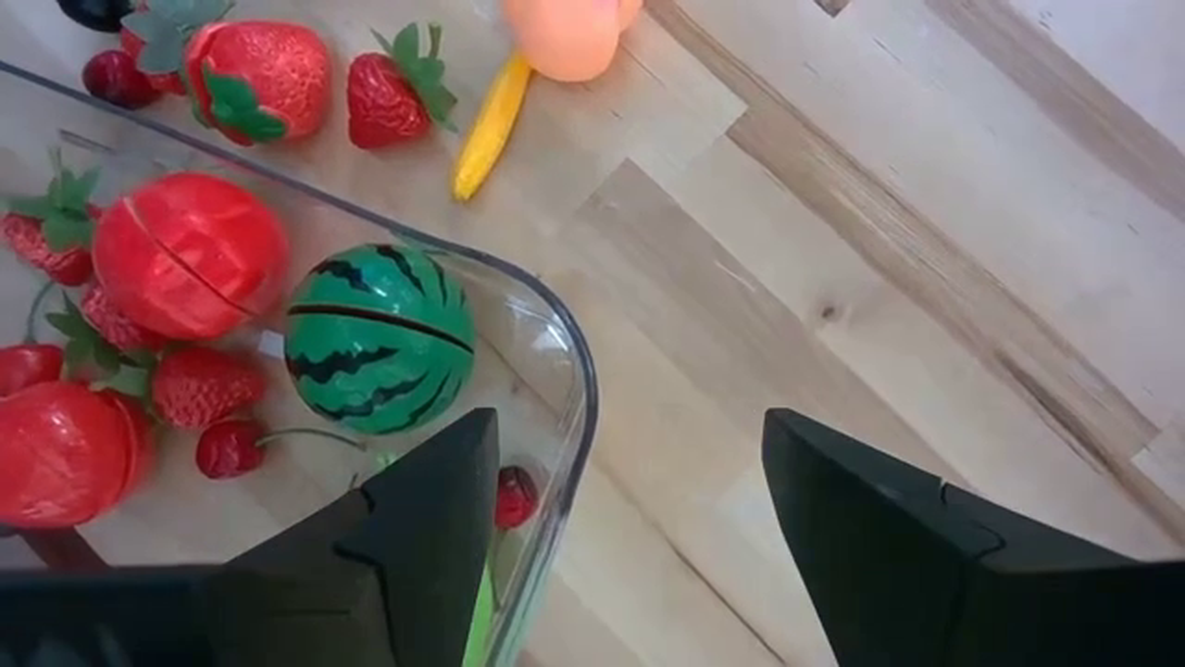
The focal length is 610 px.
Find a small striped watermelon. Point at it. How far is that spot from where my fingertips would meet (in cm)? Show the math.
Where the fingertips would meet: at (649, 434), depth ≈ 10.9 cm
Small striped watermelon: at (380, 317), depth ≈ 17.9 cm
Forward = object depth - fingertip depth = 17.9 - 10.9 = 7.0 cm
Right of the fingertips ≈ -7.3 cm
Down from the fingertips ≈ -2.3 cm
Straight-line distance = sqrt(forward^2 + right^2 + down^2) = sqrt(7.0^2 + (-7.3)^2 + (-2.3)^2) = 10.4 cm
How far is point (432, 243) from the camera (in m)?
0.238
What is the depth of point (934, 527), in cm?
6.4
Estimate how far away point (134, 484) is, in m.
0.226
